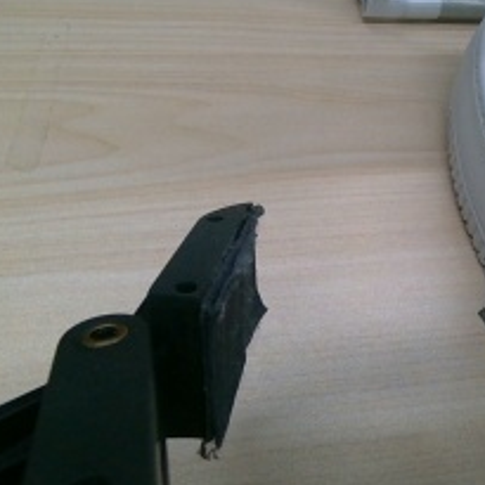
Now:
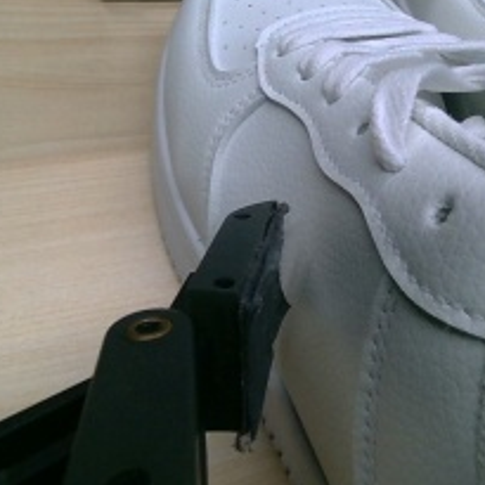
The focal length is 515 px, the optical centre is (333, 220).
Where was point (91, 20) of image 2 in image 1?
[357, 39]
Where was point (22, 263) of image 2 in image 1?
[340, 277]
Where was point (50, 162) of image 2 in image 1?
[347, 173]
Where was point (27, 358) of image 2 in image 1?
[364, 385]
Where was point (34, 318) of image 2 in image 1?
[363, 339]
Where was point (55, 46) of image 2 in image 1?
[329, 61]
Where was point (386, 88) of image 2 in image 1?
out of view
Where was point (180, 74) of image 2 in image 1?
out of view
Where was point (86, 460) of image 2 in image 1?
on the gripper
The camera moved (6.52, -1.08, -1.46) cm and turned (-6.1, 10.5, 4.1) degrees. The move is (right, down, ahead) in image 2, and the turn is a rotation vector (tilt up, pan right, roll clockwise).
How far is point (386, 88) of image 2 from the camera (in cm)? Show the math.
Match in image 1: out of view, so can't triangulate
Depth ~ 9.2 cm
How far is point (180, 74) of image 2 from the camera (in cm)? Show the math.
Match in image 1: out of view, so can't triangulate
Depth ~ 15.5 cm
